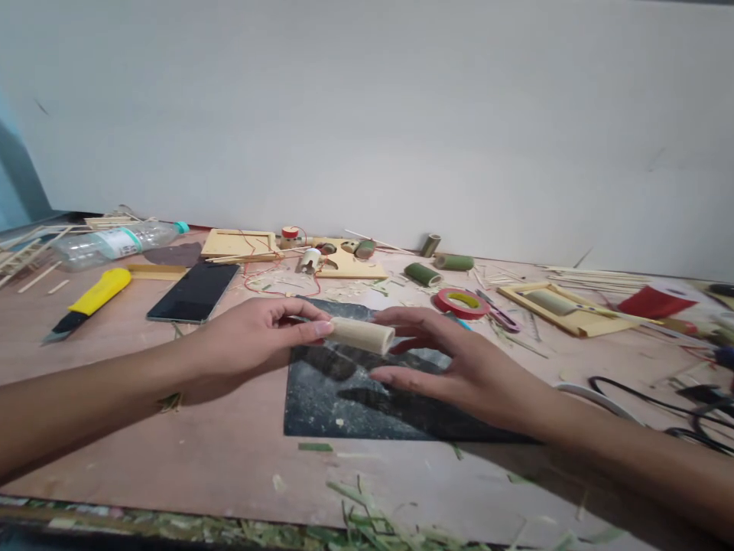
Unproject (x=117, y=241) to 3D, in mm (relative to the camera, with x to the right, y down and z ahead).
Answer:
(-400, -74, 306)

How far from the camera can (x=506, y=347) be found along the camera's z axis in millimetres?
368

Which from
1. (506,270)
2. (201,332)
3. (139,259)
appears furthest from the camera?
(506,270)

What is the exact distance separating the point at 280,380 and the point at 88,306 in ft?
0.865

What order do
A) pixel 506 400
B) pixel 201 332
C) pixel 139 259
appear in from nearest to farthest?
pixel 201 332, pixel 506 400, pixel 139 259

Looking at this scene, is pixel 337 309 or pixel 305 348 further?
pixel 337 309

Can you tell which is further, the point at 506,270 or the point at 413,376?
the point at 506,270

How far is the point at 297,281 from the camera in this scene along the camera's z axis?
1.268 ft

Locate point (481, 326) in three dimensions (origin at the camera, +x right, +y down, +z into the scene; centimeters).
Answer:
(15.4, 9.5, 39.5)

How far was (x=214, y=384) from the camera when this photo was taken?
0.204 metres

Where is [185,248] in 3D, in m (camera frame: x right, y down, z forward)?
(-0.355, -0.072, 0.407)

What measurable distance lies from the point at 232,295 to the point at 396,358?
24.0 centimetres

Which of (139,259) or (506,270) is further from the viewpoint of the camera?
(506,270)

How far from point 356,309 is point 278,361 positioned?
5.70 inches

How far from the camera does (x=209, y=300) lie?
0.937 ft

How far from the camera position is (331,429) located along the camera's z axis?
203 mm

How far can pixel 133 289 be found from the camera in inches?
10.81

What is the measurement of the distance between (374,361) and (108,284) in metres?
0.376

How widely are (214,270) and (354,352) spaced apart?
27.7 cm

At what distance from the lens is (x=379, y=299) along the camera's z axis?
1.289 ft

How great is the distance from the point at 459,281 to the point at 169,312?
1.595 ft

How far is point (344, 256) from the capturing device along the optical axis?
0.478m

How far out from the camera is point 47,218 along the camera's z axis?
39.1cm
